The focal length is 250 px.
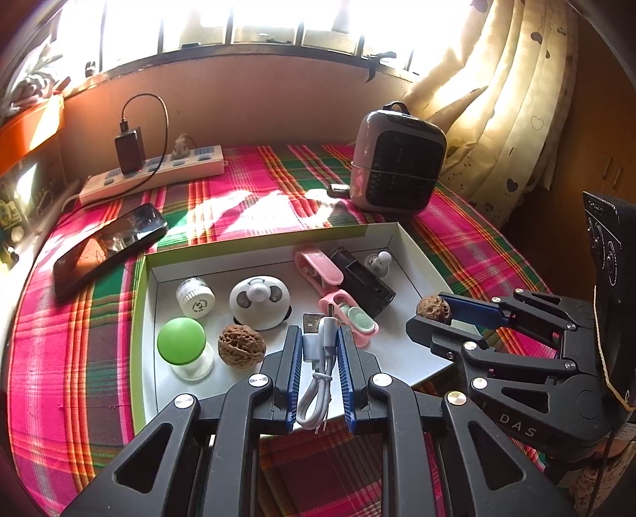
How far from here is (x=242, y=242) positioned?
19.2 centimetres

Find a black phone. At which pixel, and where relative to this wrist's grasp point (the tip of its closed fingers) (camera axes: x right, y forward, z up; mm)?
(109,248), offset (-223, 60, 58)

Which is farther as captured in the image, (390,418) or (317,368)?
(317,368)

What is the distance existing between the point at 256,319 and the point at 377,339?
9.5cm

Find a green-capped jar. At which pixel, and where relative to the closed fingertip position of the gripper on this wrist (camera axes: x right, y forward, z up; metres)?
(181, 344), offset (-0.082, -0.005, -0.010)

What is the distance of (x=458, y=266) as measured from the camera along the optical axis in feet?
0.88

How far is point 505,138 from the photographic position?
47.7cm

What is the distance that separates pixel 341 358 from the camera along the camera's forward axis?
9.7 cm

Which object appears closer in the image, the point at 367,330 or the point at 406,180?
the point at 367,330

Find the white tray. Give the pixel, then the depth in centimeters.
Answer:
[402,350], 18.2 centimeters

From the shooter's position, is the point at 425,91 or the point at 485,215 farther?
the point at 485,215

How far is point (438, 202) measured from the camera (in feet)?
1.27

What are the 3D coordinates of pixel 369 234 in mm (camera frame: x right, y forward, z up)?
(50, 238, 35)

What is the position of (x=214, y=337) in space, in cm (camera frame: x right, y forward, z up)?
(-7.6, 16.5, -4.9)

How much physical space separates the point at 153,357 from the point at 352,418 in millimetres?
151

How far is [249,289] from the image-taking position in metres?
0.17

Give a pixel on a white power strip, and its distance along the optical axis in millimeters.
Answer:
[161, 173], 287 millimeters

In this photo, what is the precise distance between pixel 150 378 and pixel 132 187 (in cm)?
29.7

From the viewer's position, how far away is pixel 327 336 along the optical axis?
4.51 inches

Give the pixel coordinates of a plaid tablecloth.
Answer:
(72, 350)

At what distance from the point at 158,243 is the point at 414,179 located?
0.31 metres

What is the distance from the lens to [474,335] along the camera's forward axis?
11.4 cm

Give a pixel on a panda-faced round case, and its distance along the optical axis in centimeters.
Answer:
(260, 302), 17.1 centimeters
